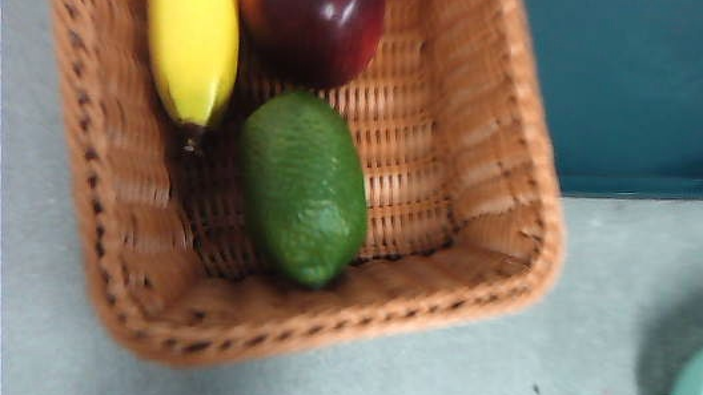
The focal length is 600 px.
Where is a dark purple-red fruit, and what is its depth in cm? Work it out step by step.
Position in the image: (313, 15)
Endpoints: (244, 21), (382, 21)
Apparent size = 382 − 244 = 138 px
True size ≈ 6.1 cm
Depth = focal length × true size / apparent size = 600 × 6.1 / 138 = 26.5 cm
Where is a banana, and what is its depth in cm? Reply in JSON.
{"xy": [195, 28], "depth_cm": 25.8}
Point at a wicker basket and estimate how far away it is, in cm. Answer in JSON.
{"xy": [522, 209], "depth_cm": 28.7}
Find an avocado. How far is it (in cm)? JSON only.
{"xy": [304, 188], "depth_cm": 24.8}
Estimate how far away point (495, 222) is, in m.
0.299
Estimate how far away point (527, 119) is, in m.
0.282
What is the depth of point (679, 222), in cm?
38.0
